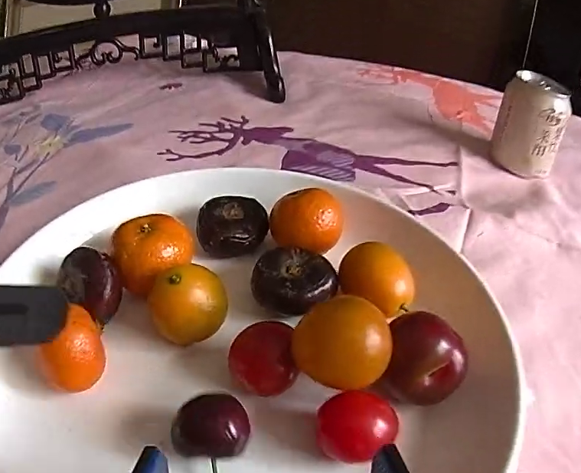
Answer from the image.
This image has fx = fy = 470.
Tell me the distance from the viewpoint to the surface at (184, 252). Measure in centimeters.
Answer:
The surface at (184, 252) has a depth from the camera of 23.1 cm.
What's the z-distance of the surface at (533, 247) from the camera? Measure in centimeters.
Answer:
The surface at (533, 247) sits 29.9 cm from the camera.
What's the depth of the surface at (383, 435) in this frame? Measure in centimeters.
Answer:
In camera coordinates, the surface at (383, 435) has a depth of 16.1 cm.
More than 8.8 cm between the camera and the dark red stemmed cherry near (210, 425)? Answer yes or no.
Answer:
Yes.
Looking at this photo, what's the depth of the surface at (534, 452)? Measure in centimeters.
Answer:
Seen from the camera, the surface at (534, 452) lies at a depth of 18.0 cm.
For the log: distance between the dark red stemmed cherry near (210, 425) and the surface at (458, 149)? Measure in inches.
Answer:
The dark red stemmed cherry near (210, 425) and the surface at (458, 149) sit about 13.8 in from each other.
